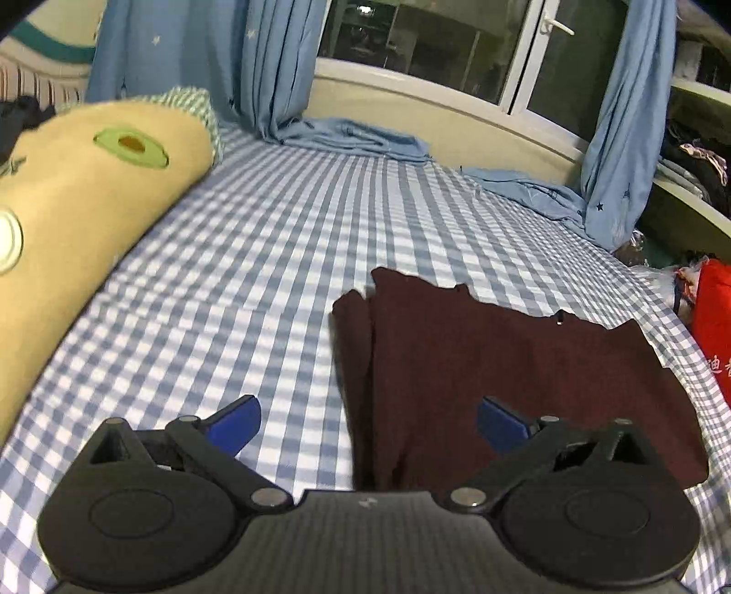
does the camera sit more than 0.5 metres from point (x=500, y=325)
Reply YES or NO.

NO.

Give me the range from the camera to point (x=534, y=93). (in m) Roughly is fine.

Around 1.07 metres.

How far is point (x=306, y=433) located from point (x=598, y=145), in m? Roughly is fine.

Around 1.39 metres.

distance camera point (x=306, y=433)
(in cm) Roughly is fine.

Around 24 centimetres.

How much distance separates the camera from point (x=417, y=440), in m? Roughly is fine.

Around 0.22 metres.

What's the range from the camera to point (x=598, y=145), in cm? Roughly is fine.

Around 96 centimetres.

